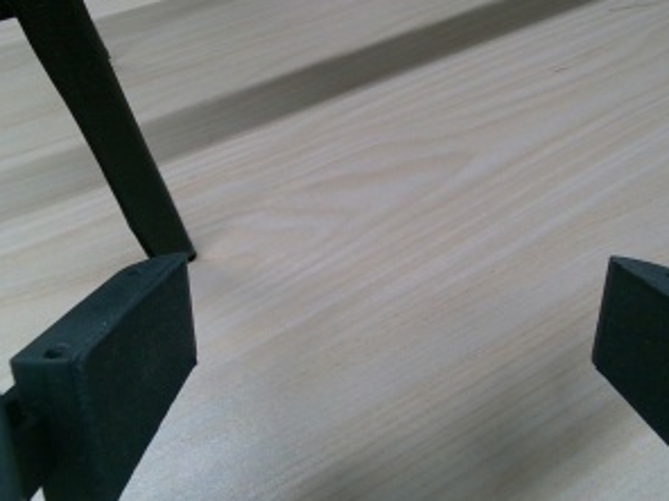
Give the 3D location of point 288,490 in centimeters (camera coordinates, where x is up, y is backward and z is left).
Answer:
(-6.3, -12.8, 1.2)

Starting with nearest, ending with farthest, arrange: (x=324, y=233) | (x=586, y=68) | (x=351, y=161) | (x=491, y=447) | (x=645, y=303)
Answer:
1. (x=645, y=303)
2. (x=491, y=447)
3. (x=324, y=233)
4. (x=351, y=161)
5. (x=586, y=68)

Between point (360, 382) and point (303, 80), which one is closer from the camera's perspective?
point (360, 382)

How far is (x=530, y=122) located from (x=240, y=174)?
0.136 meters

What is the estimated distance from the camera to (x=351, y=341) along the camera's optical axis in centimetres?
15.7

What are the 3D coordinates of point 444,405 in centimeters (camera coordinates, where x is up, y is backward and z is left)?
(-4.4, -13.8, -3.1)

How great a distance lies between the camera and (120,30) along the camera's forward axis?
1.193 feet

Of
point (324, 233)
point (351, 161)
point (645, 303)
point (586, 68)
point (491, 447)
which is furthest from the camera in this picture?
point (586, 68)

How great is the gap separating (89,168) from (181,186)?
57mm

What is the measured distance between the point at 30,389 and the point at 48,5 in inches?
3.79

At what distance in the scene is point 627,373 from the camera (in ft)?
0.290

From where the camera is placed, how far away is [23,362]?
0.064 m

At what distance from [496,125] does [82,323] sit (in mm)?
205

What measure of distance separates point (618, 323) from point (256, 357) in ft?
0.345

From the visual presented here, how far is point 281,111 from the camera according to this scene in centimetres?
26.0

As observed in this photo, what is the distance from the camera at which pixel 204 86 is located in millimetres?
289

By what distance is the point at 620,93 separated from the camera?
0.234 m

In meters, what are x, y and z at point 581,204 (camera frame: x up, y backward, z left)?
(0.018, -0.187, -0.096)

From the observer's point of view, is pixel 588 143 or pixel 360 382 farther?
pixel 588 143

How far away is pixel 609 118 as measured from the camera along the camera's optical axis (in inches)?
8.74

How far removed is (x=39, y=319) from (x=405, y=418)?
0.446 feet

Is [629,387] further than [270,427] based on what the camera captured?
No

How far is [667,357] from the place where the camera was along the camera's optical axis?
7.8 cm
